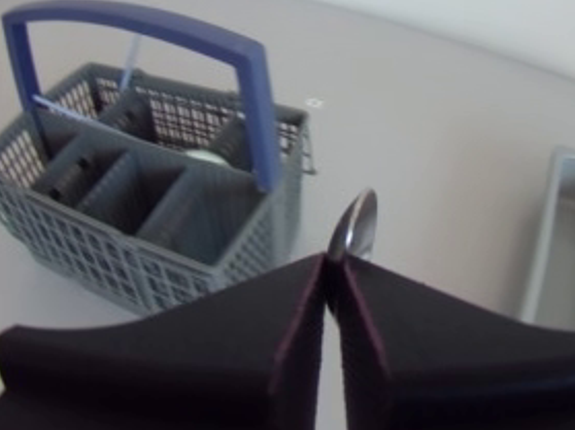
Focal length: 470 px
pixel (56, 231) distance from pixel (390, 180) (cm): 30.8
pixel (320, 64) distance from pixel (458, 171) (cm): 24.8
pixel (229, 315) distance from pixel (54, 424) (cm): 3.0
